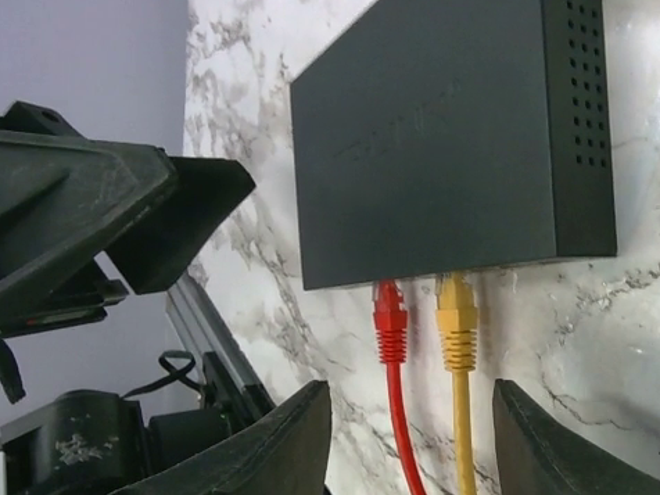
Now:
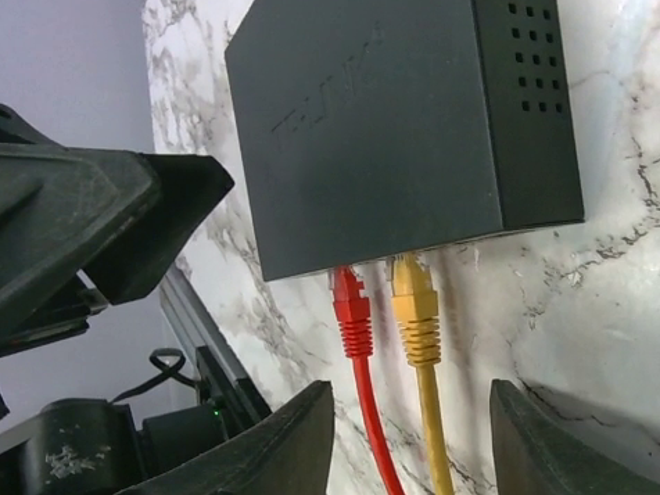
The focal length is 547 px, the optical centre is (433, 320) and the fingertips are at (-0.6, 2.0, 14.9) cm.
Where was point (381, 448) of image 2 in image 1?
[407, 451]
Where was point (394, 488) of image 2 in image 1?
[418, 490]
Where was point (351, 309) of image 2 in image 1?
[391, 320]
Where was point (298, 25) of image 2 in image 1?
[374, 70]
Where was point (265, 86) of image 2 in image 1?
[331, 118]
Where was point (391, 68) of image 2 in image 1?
[464, 117]
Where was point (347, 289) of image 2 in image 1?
[389, 301]
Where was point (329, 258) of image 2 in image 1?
[380, 272]
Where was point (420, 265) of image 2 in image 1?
[465, 283]
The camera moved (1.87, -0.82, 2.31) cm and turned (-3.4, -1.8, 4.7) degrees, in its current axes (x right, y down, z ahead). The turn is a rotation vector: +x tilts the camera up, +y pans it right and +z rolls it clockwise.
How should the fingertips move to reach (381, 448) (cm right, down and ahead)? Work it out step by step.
Same point in image 1: (407, 451)
Lens distortion: small
Without the rotation = (407, 451) rotated by (3.4, 1.8, -4.7) degrees = (434, 418)
Disparity in x = 434 - 381 = 53 px
Pixels from centre = 434 - 433 = 1 px
Depth = (focal length * move right - pixels from centre * move ahead) / disparity = (547 * 1.87 - 1 * 2.31) / 53 = (1022.89 - 2.31) / 53 = 1020.58 / 53 = 19.3 cm
Right of the camera = (x - centre x) * depth / focal length = (381 - 433) * 19.3 / 547 = -1.8 cm
Down from the camera = (y - centre y) * depth / focal length = (448 - 320) * 19.3 / 547 = 4.5 cm
Offset = (right, down, depth) - fingertips = (-1.8, 4.5, 19.3) - (-0.6, 2.0, 14.9) = (-1.2, 2.5, 4.4) cm
Is that point where the fingertips would close? no
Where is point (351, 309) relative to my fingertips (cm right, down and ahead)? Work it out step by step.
Same point in image 1: (391, 320)
Lens distortion: small
Without the rotation = (391, 320) rotated by (3.4, 1.8, -4.7) degrees = (407, 290)
Disparity in x = 407 - 351 = 56 px
Pixels from centre = 407 - 433 = -26 px
Depth = (focal length * move right - pixels from centre * move ahead) / disparity = (547 * 1.87 - (-26) * 2.31) / 56 = (1022.89 - (-60.06)) / 56 = 1082.95 / 56 = 19.3 cm
Right of the camera = (x - centre x) * depth / focal length = (351 - 433) * 19.3 / 547 = -2.9 cm
Down from the camera = (y - centre y) * depth / focal length = (309 - 320) * 19.3 / 547 = -0.4 cm
Offset = (right, down, depth) - fingertips = (-2.9, -0.4, 19.3) - (-0.6, 2.0, 14.9) = (-2.3, -2.4, 4.4) cm
Is that point where the fingertips would close? no
